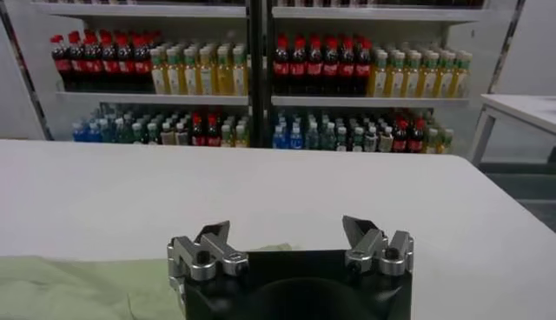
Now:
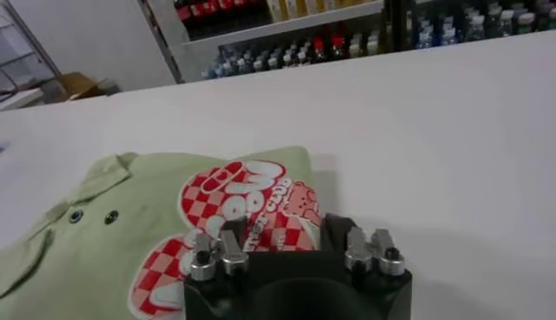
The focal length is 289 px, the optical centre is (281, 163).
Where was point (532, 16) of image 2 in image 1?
[345, 129]
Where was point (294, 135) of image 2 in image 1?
[126, 199]
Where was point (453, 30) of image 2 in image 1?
[298, 128]
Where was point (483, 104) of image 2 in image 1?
[256, 190]
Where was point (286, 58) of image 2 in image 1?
[165, 126]
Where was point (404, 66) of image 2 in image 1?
[225, 157]
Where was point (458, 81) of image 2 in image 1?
[250, 173]
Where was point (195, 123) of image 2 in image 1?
[40, 180]
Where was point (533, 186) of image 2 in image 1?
[254, 241]
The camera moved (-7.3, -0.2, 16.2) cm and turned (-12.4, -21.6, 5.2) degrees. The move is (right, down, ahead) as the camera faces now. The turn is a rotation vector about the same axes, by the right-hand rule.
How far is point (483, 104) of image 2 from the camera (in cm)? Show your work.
In image 1: (256, 190)
Lens distortion: small
Without the rotation = (256, 190) rotated by (12.4, 21.6, -5.2) degrees = (368, 123)
Parallax in x = 368 - 483 = -115 px
Pixels from centre = 368 - 281 = 87 px
Depth = (focal length · move right - pixels from centre · move ahead) / parallax = (289 · (-7.3) - 87 · 16.2) / (-115) = (-2109.7 - 1409.4) / (-115) = -3519.1 / (-115) = 30.6 cm
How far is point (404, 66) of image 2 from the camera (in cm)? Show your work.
In image 1: (225, 157)
Lens distortion: small
Without the rotation = (225, 157) rotated by (12.4, 21.6, -5.2) degrees = (332, 93)
Parallax in x = 332 - 404 = -72 px
Pixels from centre = 332 - 281 = 51 px
Depth = (focal length · move right - pixels from centre · move ahead) / parallax = (289 · (-7.3) - 51 · 16.2) / (-72) = (-2109.7 - 826.2) / (-72) = -2935.9 / (-72) = 40.8 cm
